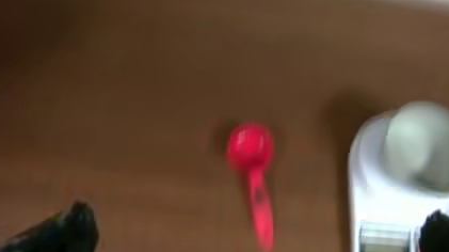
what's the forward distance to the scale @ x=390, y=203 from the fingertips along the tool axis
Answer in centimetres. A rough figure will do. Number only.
27

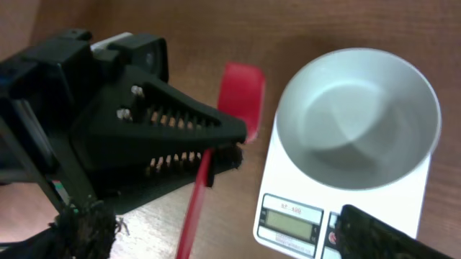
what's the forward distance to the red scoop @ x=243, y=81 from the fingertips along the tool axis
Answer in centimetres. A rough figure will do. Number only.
7

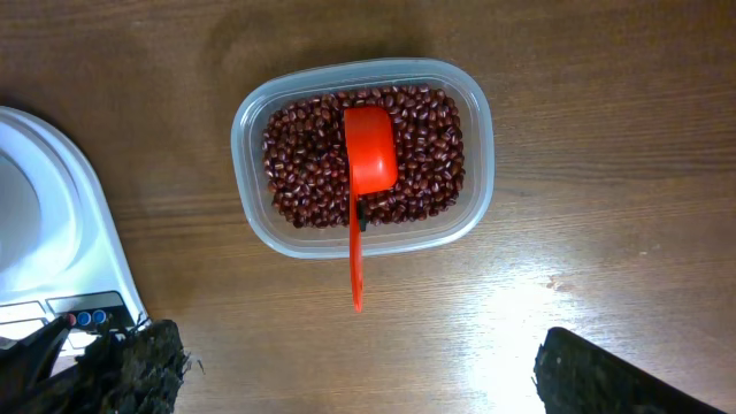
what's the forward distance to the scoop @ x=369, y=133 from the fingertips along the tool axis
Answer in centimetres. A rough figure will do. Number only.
16

